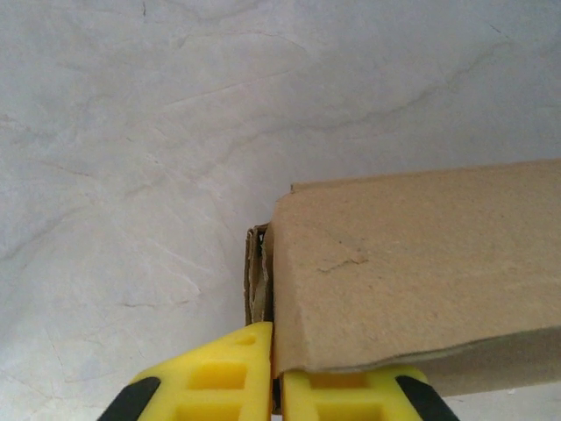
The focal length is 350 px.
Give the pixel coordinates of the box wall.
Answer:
(421,263)

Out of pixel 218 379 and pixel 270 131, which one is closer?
pixel 218 379

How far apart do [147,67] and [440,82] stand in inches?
9.23

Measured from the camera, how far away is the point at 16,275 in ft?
0.807

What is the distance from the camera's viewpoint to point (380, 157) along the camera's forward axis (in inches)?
10.48

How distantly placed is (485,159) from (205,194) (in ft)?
0.721

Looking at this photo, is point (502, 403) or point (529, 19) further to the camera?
point (529, 19)

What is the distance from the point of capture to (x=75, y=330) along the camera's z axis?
0.243 meters

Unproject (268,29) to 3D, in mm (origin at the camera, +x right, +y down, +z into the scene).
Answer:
(-6, -148, 277)

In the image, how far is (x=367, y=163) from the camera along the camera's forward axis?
0.265 m

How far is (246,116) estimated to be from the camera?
267 millimetres

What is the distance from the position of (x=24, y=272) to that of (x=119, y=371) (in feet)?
0.326

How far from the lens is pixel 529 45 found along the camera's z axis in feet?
0.929

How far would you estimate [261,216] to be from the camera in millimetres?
257

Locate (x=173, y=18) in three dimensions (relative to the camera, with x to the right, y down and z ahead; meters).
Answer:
(-0.083, -0.156, 0.275)

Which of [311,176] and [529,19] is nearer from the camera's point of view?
[311,176]

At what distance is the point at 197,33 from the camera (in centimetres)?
27.4

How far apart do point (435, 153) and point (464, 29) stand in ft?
0.367
